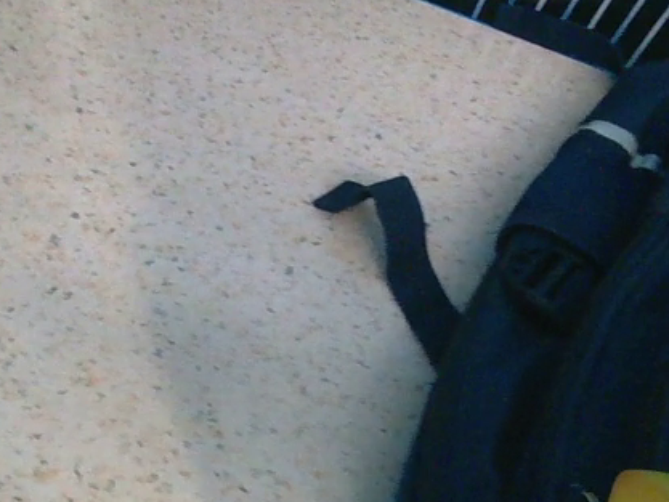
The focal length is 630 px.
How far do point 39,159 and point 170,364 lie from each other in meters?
0.123

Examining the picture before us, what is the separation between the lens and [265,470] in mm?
228

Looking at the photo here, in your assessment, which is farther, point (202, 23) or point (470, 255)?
point (202, 23)

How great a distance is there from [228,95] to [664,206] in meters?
0.215

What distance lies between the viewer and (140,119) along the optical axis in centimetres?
31.4

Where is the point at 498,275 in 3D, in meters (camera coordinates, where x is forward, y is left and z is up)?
(0.260, -0.066, -0.010)

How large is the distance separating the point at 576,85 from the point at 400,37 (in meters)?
0.117

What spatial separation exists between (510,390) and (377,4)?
0.295 m

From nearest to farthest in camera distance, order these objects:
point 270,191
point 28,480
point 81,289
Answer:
point 28,480
point 81,289
point 270,191

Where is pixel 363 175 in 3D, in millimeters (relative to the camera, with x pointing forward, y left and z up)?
(326, -14, 39)

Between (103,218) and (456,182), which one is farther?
(456,182)

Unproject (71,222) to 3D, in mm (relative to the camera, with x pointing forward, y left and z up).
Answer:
(270, 117, 13)

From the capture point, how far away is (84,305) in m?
0.249

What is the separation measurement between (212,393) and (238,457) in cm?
2.7

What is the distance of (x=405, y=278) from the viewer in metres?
0.290

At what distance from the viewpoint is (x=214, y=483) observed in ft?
0.726

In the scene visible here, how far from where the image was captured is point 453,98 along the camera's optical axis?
1.243ft

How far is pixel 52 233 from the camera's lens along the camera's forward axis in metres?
0.264

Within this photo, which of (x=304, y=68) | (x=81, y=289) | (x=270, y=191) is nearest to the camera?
(x=81, y=289)

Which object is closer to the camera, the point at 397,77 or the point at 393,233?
the point at 393,233

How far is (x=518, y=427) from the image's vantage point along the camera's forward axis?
0.201m

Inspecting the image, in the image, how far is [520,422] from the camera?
0.202 meters

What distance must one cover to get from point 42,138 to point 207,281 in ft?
0.367
